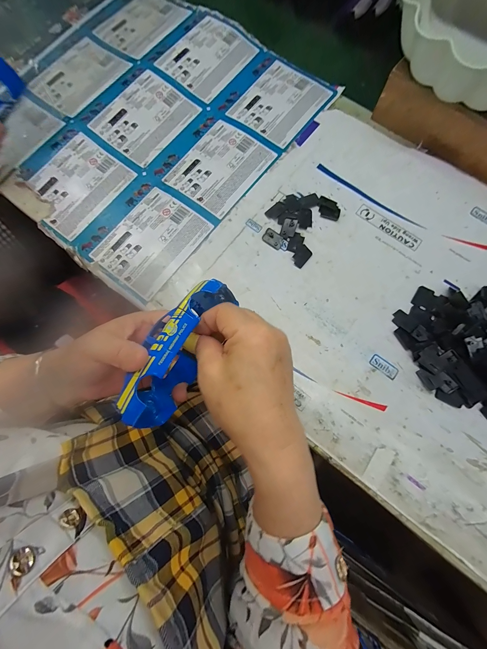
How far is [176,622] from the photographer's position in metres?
0.153

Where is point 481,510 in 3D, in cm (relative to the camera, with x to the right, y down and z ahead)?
(24.6, 19.2, 26.9)

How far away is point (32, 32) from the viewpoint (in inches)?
17.04

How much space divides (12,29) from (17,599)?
758 mm

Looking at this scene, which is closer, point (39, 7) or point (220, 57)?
point (220, 57)

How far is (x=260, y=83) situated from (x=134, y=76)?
7.73 inches

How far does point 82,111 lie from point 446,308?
22.59 inches

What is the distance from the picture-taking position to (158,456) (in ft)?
0.837

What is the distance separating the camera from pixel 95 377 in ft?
0.750

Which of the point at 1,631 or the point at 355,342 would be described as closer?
the point at 1,631

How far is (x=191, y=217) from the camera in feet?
1.153

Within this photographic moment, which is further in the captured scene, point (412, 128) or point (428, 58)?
point (412, 128)

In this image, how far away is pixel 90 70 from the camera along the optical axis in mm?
421

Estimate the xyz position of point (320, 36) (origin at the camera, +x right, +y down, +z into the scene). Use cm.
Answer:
(14.4, -54.0, 48.7)

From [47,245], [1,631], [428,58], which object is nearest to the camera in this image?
[1,631]

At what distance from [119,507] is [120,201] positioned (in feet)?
1.189

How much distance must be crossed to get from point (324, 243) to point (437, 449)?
0.272 meters

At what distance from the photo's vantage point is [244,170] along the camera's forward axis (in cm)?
37.0

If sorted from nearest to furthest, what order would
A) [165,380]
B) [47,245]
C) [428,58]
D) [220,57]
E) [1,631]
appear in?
[1,631] → [165,380] → [428,58] → [220,57] → [47,245]

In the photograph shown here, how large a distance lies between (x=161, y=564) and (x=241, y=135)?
489 millimetres

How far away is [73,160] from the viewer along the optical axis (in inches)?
14.72

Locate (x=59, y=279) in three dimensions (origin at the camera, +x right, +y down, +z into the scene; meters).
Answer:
(-0.465, -0.113, 0.658)

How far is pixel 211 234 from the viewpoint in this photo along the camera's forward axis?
1.142 feet
